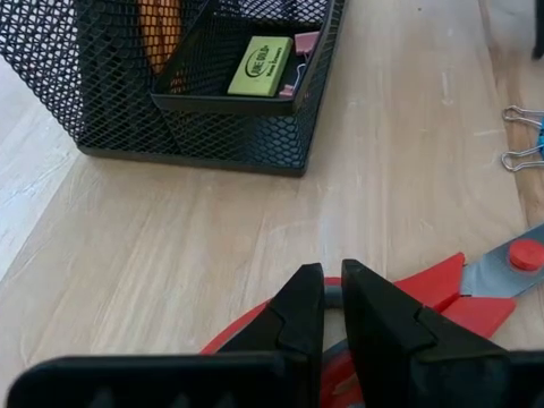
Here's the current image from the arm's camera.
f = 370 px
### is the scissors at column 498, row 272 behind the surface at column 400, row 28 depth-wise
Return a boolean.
false

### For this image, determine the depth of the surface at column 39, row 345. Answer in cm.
~13.1 cm

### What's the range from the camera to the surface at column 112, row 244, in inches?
~5.9 in

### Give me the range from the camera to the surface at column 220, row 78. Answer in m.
~0.184 m

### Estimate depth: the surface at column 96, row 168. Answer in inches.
~6.8 in

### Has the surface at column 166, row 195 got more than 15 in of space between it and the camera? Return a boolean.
false

